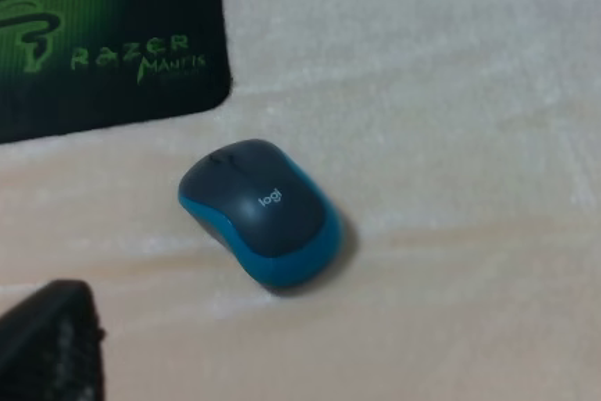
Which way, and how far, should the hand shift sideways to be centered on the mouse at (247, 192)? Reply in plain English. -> To line the gripper up with the mouse at (247, 192), it needs to move 7.1 cm left.
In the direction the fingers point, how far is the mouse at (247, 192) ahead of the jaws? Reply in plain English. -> Looking down the gripper's axis, the fingertips are behind the mouse at (247, 192) by 26.1 cm.
